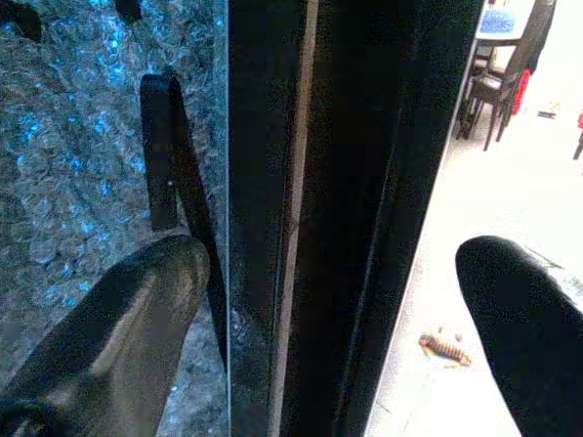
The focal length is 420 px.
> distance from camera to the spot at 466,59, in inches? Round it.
4in
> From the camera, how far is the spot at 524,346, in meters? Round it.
0.08m
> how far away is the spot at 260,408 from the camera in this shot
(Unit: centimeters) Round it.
16cm
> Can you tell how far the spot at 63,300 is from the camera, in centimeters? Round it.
16cm
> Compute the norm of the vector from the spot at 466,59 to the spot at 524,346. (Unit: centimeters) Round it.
6cm
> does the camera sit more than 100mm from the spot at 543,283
no
